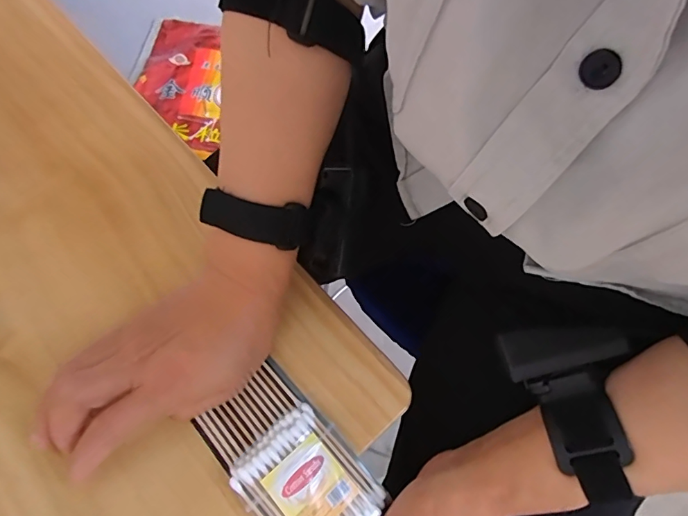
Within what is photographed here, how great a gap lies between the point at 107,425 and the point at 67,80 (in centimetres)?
32.7

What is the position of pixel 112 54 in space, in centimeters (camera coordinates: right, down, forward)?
(-59.9, -52.6, 119.9)

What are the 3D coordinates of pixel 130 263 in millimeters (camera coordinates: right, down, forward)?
(-152, 4, 332)

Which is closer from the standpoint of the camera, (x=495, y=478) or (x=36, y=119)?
(x=495, y=478)

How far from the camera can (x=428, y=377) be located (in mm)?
397

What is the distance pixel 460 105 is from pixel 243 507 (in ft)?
0.774

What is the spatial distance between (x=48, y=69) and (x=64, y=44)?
0.036m

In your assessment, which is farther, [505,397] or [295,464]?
[505,397]

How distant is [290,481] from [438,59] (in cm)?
22.7

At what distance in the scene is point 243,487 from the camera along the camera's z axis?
10.11 inches

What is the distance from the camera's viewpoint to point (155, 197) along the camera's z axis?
1.181 feet

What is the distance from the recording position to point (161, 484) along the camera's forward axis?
260mm

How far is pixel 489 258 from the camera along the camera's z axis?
0.403m

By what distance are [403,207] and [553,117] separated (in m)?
0.167

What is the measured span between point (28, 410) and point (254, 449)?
0.137 metres

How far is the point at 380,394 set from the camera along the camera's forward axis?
0.299 meters

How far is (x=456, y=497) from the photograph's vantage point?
25.0cm

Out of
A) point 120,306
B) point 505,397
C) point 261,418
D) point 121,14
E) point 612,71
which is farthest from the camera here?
point 121,14

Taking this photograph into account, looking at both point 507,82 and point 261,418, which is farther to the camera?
point 261,418

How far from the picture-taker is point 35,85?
41.2 cm

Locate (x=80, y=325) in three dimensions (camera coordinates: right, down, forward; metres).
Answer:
(-0.174, 0.045, 0.307)

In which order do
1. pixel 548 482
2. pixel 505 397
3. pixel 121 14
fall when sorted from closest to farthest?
pixel 548 482 → pixel 505 397 → pixel 121 14

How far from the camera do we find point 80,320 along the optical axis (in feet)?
1.014
